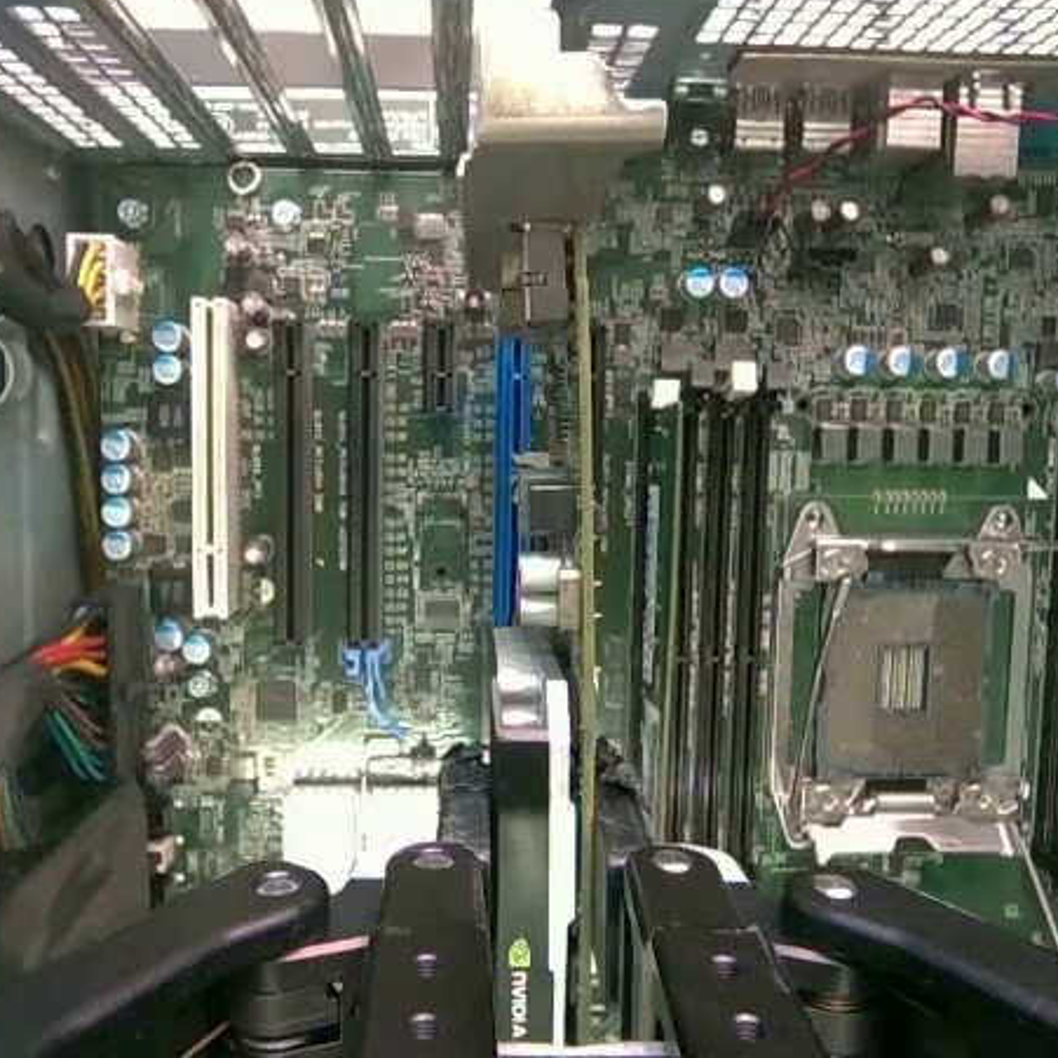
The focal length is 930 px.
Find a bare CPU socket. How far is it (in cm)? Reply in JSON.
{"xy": [904, 672], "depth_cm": 26.9}
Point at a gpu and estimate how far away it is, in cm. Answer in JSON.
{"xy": [533, 740], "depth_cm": 13.3}
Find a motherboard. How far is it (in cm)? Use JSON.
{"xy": [376, 470], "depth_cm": 25.9}
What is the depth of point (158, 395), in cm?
25.5
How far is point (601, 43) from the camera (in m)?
0.169
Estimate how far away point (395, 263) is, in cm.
25.6
